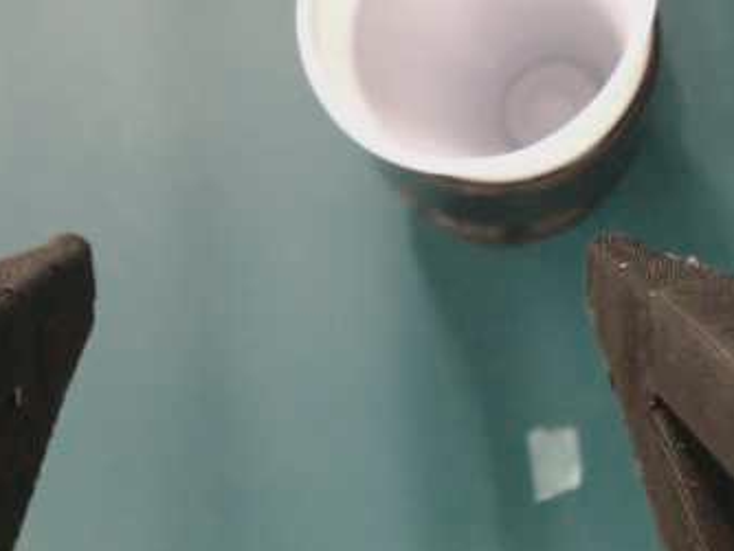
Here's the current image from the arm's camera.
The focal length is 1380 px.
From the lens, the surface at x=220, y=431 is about 36 cm away.
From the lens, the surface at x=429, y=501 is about 35 cm away.
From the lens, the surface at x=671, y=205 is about 36 cm away.
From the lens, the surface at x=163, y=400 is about 37 cm away.
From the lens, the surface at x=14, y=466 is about 11 cm away.
